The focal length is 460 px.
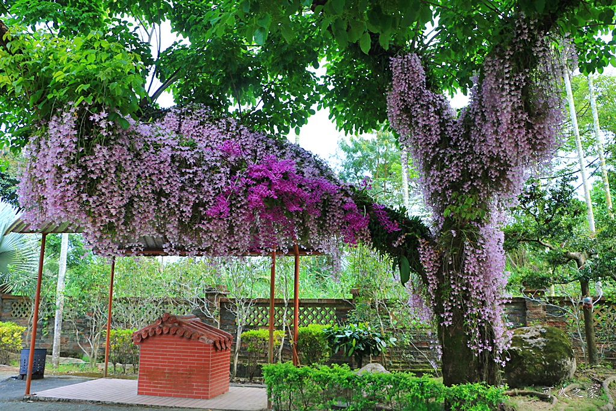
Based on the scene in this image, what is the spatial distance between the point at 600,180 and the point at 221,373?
14.8 m

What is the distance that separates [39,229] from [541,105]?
6.66 metres

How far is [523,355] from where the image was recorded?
24.3 ft

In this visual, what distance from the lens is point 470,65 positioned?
6176mm

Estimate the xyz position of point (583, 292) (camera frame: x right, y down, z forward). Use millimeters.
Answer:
(4965, 1570, 8250)

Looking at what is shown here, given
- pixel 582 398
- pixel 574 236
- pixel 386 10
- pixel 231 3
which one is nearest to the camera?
pixel 386 10

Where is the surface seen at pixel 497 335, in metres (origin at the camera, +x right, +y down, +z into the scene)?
(2.00, 1.37, 4.82)

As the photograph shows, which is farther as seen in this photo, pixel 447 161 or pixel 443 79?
pixel 443 79

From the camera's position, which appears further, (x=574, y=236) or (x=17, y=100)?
(x=574, y=236)

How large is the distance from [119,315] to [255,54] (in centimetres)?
737

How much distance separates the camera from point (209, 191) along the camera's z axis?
4.67m

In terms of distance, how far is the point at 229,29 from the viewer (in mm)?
6441

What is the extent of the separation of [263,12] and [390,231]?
2786 mm

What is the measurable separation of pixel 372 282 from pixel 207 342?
405cm

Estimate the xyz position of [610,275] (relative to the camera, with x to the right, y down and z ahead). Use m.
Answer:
(5.04, 1.16, 7.63)

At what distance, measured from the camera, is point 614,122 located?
13.1 metres

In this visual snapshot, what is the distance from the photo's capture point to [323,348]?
8602 millimetres

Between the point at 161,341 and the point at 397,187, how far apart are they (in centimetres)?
1622

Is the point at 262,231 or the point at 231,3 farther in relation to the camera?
the point at 262,231

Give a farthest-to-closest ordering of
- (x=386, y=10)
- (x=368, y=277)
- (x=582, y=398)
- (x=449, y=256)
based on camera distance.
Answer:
(x=368, y=277) > (x=582, y=398) > (x=449, y=256) > (x=386, y=10)

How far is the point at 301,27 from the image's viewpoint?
6.44m

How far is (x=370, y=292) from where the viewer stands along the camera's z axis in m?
9.44

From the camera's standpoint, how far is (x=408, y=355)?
9.19m
